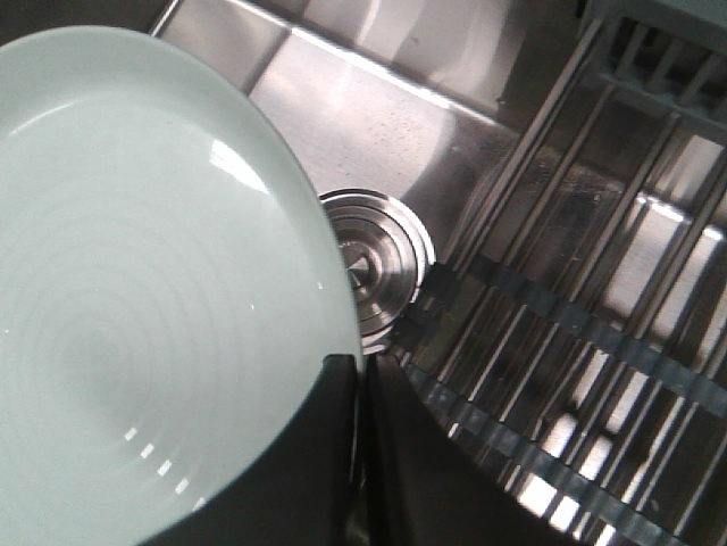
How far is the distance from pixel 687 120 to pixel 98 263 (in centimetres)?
28.4

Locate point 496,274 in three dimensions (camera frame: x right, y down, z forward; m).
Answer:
(0.069, 0.010, 0.295)

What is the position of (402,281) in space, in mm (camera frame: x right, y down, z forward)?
(30, 21, 439)

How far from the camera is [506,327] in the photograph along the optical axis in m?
0.288

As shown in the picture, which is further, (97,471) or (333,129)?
(333,129)

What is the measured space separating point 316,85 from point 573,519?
38.4 centimetres

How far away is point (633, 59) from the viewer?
279 mm

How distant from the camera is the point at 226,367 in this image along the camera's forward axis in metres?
0.155

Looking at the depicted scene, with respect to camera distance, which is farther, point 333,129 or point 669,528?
point 333,129

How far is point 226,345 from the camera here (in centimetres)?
15.6

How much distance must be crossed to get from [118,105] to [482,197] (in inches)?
12.62

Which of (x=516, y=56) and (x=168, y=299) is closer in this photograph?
(x=168, y=299)

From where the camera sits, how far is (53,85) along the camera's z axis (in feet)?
0.560

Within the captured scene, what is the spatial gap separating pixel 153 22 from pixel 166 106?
0.411 m

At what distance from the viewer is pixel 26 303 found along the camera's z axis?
0.574 feet

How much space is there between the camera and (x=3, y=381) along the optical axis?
0.175 meters

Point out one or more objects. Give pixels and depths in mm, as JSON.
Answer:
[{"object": "rack", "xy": [591, 262], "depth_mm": 292}, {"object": "plate", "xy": [149, 286], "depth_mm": 163}, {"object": "round steel drain", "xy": [381, 256], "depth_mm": 450}]

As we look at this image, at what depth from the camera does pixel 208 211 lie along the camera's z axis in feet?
0.519
